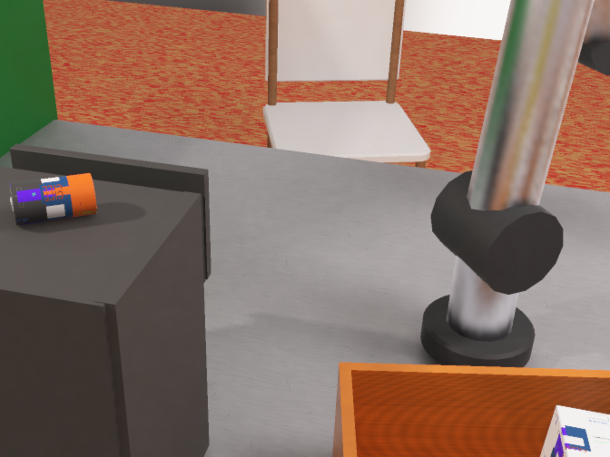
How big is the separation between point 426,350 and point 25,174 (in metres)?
0.51

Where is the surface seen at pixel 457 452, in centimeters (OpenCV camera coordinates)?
(15.5, 22.7, 80.0)

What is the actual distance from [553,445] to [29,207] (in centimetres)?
45.6

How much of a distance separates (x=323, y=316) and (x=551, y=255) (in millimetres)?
302

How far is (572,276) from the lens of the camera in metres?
1.13

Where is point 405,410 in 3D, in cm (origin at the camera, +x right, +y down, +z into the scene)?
(9.8, 17.8, 77.2)

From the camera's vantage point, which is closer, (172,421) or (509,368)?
(172,421)

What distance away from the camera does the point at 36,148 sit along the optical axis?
0.79 meters

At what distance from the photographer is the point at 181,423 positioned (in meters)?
0.71

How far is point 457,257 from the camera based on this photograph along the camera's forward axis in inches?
36.06

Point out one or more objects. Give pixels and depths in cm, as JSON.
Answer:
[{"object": "battery", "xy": [53, 199], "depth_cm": 61.0}]

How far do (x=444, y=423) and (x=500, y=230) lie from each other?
0.684 feet

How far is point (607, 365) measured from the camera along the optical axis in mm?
956

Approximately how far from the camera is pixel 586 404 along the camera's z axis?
767 millimetres

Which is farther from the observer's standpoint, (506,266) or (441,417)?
(506,266)

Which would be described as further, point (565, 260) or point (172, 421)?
point (565, 260)

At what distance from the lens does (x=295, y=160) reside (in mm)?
1445

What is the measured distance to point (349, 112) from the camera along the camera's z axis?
96.00 inches
